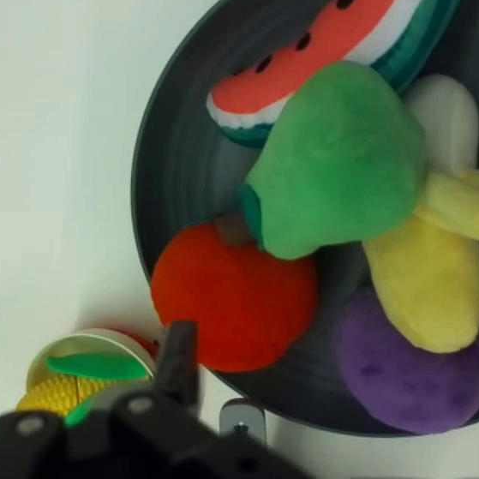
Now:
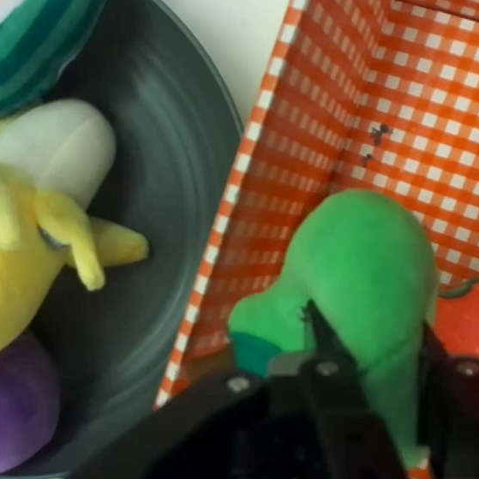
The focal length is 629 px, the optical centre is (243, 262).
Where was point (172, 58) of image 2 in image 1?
out of view
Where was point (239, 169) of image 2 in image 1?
out of view
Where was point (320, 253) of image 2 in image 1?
out of view
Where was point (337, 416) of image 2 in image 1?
on the gripper
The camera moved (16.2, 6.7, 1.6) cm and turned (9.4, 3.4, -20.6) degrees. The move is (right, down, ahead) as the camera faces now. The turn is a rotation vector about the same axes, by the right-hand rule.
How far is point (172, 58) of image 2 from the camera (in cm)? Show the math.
Same point in image 1: out of view, so can't triangulate
Estimated depth ≈ 28.5 cm
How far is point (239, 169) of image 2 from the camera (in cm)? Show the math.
Same point in image 1: out of view, so can't triangulate
Estimated depth ≈ 20.5 cm
